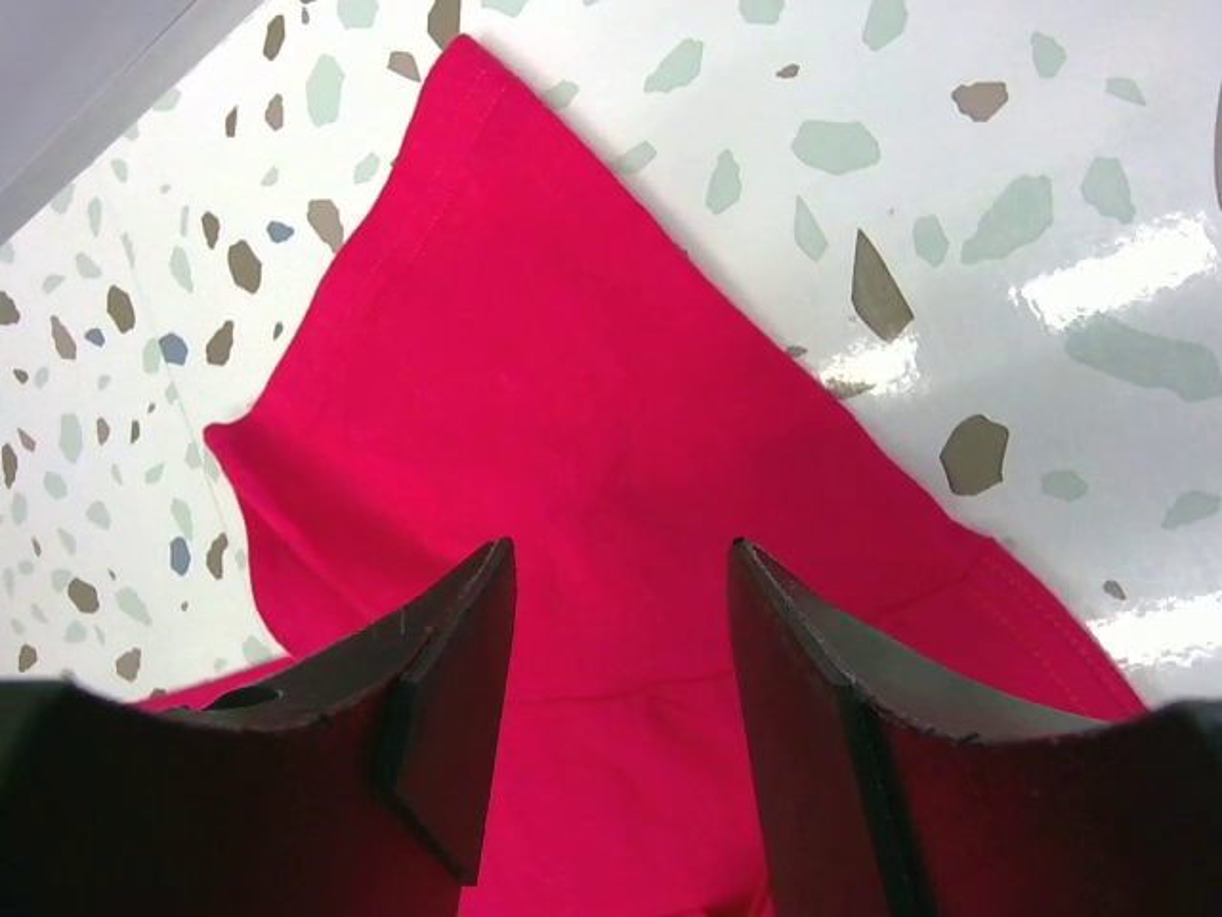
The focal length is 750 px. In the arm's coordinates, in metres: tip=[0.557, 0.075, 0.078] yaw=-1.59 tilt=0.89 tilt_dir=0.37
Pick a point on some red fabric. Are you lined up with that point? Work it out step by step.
Red fabric: pixel (516, 363)
Where the gripper would land, going straight down: (711, 522)
Offset right in the picture ≈ -0.058 m
Offset up in the picture ≈ 0.044 m
Picture right, in the arm's axes = (cos(yaw), sin(yaw)) = (cos(-1.59), sin(-1.59)) = (-0.019, -1.000)
Picture up, in the arm's axes = (-sin(yaw), cos(yaw)) = (1.000, -0.019)
Move = offset right · picture right + offset up · picture up = -0.058 · (-0.019, -1.000) + 0.044 · (1.000, -0.019) = (0.045, 0.057) m
Target = tip + move = (0.557, 0.075) + (0.045, 0.057) = (0.602, 0.132) m
Distance to move = √(0.045² + 0.057²) = 0.073 m
Lined up (within 0.02 m)? 0.073 ≥ 0.02, so no
